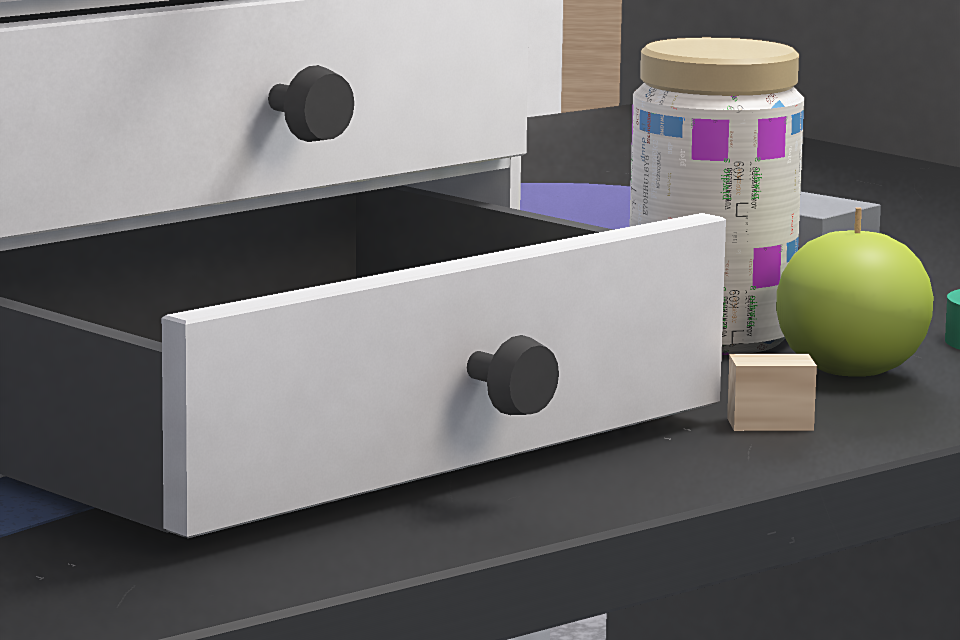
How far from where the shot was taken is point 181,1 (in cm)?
132.8

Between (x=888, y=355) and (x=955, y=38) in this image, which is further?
(x=955, y=38)

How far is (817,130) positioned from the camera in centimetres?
178.0

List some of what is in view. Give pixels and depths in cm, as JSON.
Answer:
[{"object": "block", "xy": [771, 392], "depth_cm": 115.0}]

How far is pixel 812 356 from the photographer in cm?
122.2

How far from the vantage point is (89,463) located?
40.16 inches

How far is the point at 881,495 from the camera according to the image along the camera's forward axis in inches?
43.77

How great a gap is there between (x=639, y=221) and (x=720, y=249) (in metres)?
0.124

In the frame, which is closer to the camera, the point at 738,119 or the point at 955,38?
the point at 738,119

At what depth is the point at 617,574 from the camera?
103.1cm

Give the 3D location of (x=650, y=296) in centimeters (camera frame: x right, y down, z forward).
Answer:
(6.2, -0.9, 112.3)

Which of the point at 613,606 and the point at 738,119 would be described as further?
the point at 738,119

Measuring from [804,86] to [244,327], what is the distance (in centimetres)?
85.1

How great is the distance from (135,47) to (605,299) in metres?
0.190

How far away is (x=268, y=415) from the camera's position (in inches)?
39.38

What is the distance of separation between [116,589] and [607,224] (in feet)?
1.843

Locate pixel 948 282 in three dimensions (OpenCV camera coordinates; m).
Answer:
(0.215, -0.017, 1.411)

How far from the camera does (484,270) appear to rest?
1059 millimetres
